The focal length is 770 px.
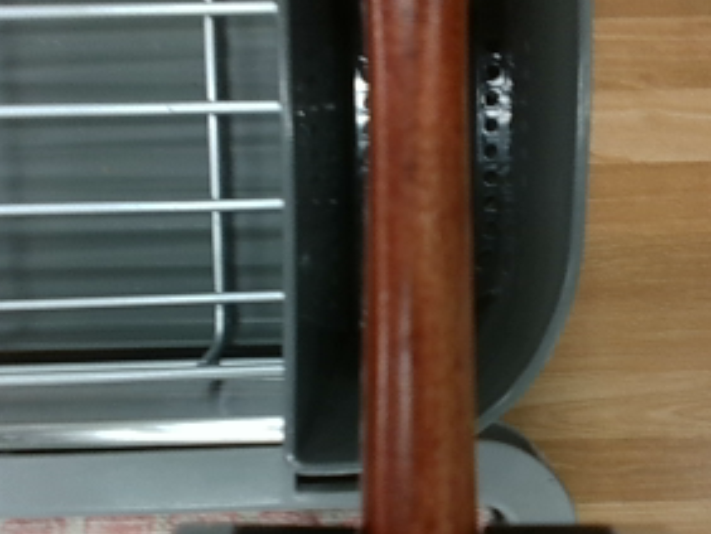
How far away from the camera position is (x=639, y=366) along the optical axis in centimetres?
30.2

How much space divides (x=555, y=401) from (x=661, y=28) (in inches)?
5.76

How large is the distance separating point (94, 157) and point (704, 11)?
22.6cm

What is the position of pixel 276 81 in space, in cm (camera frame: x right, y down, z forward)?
(-2.6, -6.0, 25.1)

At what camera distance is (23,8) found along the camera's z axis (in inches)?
9.32

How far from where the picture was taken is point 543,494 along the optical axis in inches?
7.19

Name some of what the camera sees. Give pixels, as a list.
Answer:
- wire grid (92, 217)

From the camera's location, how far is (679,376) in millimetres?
302

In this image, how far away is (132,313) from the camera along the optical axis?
10.31 inches

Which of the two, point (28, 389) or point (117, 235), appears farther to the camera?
point (117, 235)

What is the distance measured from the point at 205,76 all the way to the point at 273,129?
28 millimetres

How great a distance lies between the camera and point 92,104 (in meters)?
0.241

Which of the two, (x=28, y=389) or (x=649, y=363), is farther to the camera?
(x=649, y=363)

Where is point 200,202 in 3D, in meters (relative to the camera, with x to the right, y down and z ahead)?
(-0.049, -0.020, 0.244)

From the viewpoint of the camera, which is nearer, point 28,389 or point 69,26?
point 28,389

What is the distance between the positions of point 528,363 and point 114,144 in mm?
172

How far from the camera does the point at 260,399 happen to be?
196 millimetres

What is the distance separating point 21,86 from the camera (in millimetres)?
257
